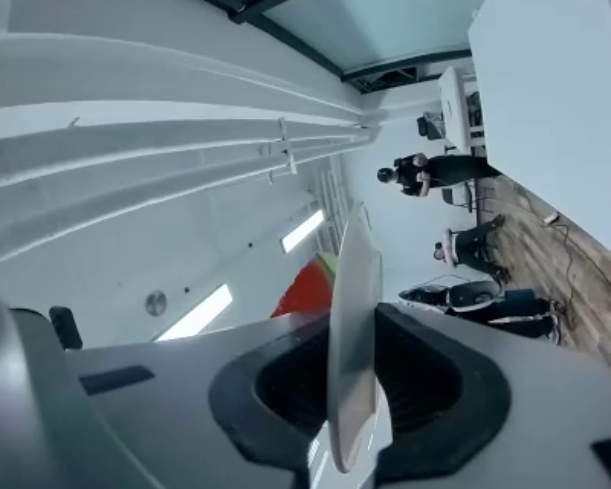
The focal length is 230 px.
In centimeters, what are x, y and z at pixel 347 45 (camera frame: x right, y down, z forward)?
(26.3, -160.1, 142.3)

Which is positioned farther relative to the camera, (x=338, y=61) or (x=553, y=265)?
(x=338, y=61)

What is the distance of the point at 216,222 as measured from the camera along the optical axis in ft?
8.585

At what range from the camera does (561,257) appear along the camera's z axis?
3.681 ft

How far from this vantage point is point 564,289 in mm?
1135

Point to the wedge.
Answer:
[304,286]

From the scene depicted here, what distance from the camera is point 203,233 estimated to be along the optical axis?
2.486 metres

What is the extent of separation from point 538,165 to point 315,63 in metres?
1.957

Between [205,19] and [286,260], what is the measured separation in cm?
328.9

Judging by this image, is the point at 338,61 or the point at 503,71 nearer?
the point at 503,71

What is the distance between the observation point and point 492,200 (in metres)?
2.401

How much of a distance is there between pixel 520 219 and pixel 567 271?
0.886 metres

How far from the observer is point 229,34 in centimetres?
84.8

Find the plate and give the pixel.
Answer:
(355, 283)

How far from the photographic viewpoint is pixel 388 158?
146.43 inches

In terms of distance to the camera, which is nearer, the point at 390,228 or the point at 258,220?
the point at 258,220

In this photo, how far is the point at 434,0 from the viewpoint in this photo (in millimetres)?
782

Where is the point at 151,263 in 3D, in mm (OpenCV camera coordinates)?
(-1359, 208, 2000)

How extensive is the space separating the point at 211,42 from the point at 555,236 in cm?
256.2
